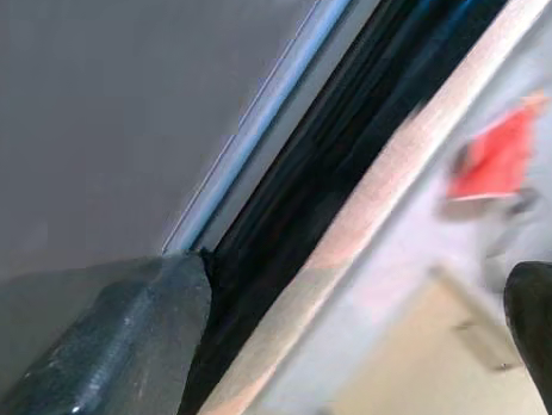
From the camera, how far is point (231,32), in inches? 3.7 in
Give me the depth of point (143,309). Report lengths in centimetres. 6.7 cm
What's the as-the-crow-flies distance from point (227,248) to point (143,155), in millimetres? 25 mm
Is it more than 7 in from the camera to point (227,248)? No
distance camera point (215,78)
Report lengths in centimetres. 9.6 cm
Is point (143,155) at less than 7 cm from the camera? No
